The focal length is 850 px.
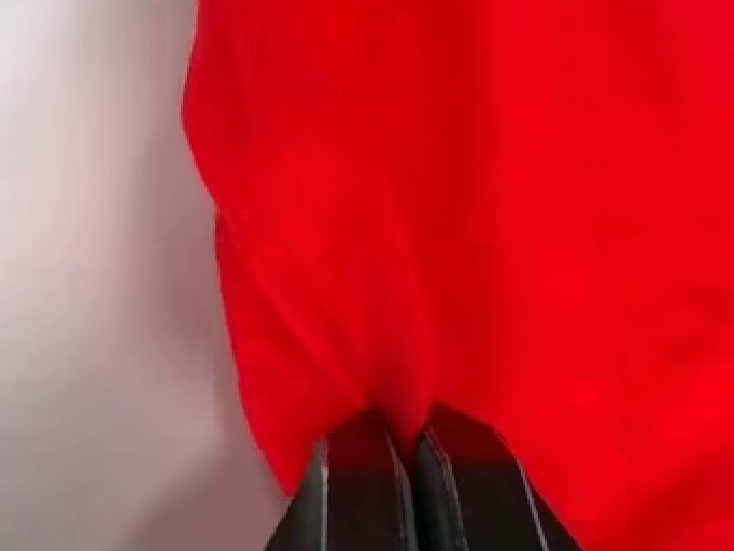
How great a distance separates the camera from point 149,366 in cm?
11.2

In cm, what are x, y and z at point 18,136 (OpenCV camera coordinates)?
(-5.2, -2.1, 12.5)

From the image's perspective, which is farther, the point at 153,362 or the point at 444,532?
the point at 153,362

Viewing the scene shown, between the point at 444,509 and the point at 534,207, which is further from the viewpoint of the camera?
the point at 534,207

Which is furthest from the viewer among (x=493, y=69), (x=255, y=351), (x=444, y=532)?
(x=493, y=69)

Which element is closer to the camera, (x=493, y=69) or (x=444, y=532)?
(x=444, y=532)

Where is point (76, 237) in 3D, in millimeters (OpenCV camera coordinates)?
(-41, -5, 119)

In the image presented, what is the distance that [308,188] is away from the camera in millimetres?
104

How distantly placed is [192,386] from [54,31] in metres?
0.06

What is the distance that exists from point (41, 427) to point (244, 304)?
33 mm

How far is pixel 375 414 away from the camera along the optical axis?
0.09 meters

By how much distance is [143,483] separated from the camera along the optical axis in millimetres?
106

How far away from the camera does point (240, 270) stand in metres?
0.10

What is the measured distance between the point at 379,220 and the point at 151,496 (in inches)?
1.79

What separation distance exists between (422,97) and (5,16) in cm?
6.7

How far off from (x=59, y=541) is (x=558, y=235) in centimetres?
8.1

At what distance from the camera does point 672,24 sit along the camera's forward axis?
0.15 metres

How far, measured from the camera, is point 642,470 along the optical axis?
11.2 centimetres

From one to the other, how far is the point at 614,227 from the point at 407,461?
66mm

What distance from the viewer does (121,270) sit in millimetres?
118

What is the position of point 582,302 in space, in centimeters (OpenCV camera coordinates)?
(3.1, 0.4, 12.2)

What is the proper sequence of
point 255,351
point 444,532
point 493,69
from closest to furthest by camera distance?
point 444,532, point 255,351, point 493,69

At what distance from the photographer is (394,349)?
0.09 m
